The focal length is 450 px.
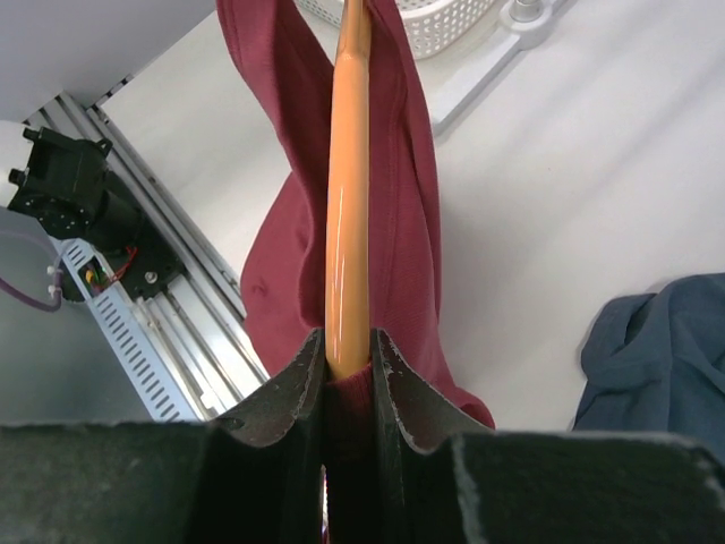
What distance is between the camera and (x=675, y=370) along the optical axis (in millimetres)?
330

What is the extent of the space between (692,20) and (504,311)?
38.4 centimetres

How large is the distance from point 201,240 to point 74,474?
0.522 meters

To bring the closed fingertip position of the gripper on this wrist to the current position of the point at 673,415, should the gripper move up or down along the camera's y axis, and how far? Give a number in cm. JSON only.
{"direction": "down", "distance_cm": 8.3}

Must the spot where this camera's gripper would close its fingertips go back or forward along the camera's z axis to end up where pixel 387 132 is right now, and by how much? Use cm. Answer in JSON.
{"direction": "forward", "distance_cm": 1.9}

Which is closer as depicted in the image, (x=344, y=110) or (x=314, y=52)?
(x=344, y=110)

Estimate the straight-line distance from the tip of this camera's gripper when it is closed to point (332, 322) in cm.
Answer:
3.5

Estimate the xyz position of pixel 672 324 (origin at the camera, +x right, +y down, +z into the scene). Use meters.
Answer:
(0.244, 0.038, 0.345)

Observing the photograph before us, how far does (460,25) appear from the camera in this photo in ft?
1.656

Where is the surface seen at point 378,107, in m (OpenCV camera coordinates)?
(0.006, -0.062, 0.164)

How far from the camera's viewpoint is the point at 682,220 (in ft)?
1.323

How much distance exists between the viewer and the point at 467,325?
1.360 feet

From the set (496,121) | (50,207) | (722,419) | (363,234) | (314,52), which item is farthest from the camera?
(496,121)

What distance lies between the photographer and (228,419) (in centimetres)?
7.5

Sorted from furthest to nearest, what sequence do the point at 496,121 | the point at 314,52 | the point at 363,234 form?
the point at 496,121
the point at 314,52
the point at 363,234

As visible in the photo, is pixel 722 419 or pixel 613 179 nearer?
pixel 722 419

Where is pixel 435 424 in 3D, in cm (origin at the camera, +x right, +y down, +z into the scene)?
(1.2, 2.5, 7.4)

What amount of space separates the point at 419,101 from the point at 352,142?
0.221 feet

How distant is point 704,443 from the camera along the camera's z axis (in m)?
0.323

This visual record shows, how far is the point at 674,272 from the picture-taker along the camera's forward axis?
0.390 metres

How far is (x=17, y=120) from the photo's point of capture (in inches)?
25.72

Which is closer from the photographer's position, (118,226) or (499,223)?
(499,223)

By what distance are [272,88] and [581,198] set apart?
36.8 cm

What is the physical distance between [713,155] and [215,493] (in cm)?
53.1

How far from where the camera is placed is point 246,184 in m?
0.532

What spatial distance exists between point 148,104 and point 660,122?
2.081 ft

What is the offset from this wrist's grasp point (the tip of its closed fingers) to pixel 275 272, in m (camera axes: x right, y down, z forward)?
(-0.086, -0.024, 0.313)
